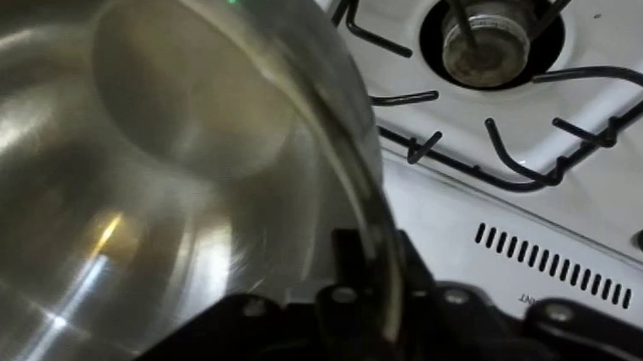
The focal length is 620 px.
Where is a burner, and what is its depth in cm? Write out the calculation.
Position in the image: (499, 65)
Edge pixels: (420, 36), (564, 36)
Span in the image = 564 - 420 = 144 px
Actual span ≈ 9.9 cm
Distance = focal length · actual span / span in the image = 620 · 9.9 / 144 = 42.6 cm
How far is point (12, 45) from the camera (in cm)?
18.5
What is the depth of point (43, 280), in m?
0.210
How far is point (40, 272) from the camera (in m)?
0.210
